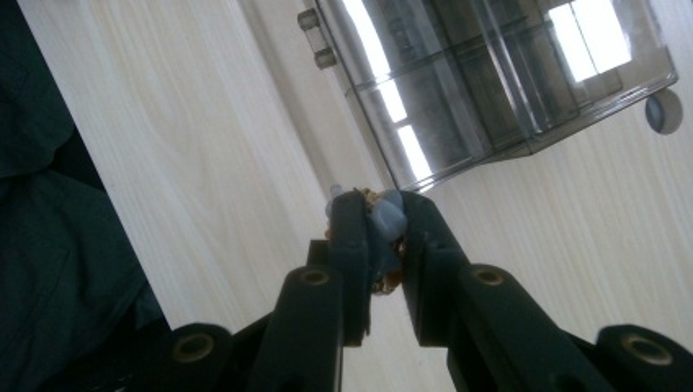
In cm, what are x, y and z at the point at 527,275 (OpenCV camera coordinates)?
(17.1, 7.5, 33.4)

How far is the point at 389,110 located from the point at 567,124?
0.113 m

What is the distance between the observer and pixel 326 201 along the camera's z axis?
0.297 metres

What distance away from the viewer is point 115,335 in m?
0.371

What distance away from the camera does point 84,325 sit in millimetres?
338

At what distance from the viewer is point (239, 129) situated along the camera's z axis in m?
0.284

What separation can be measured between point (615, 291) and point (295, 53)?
15.17 inches

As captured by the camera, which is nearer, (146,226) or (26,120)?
(146,226)

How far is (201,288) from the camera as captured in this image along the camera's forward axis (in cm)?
27.5

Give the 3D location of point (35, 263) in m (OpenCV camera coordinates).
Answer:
(-0.278, 0.061, 0.316)

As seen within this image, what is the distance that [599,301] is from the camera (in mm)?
351

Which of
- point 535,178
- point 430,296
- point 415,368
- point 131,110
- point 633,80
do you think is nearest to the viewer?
point 430,296

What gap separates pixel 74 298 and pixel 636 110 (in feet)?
1.923

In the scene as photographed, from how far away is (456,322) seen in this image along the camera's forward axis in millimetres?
74

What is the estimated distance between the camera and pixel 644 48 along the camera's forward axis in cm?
24.1

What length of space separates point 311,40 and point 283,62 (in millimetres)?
83

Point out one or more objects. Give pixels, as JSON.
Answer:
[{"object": "clear box", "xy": [491, 74]}]
